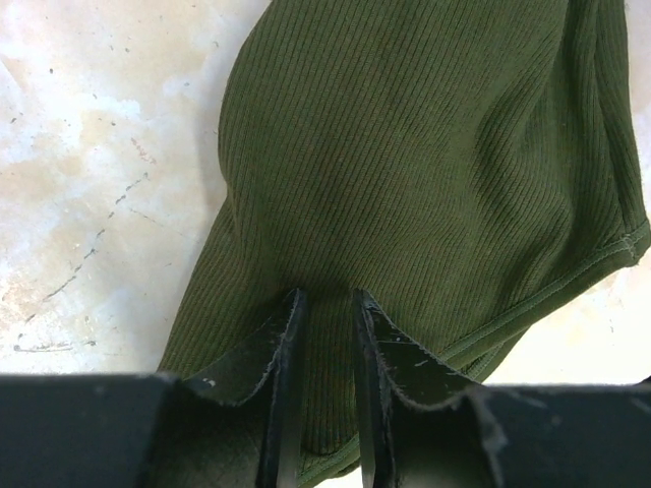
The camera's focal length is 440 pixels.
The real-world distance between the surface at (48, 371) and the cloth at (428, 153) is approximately 143 mm.
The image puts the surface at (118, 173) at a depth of 138 mm.
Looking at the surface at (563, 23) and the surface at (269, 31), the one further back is the surface at (563, 23).
